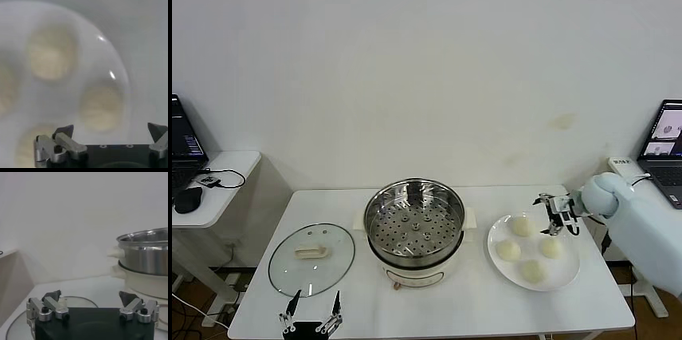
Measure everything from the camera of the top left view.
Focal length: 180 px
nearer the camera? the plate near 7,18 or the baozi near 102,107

Going with the plate.

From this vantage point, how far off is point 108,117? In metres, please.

Looks like 0.343 metres.

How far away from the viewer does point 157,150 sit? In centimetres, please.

It's 14.5 centimetres away.

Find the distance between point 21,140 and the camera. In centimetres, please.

28.6 centimetres from the camera.

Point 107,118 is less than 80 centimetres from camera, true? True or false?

True.

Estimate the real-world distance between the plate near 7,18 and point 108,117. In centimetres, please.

Best guess: 22.9 centimetres.

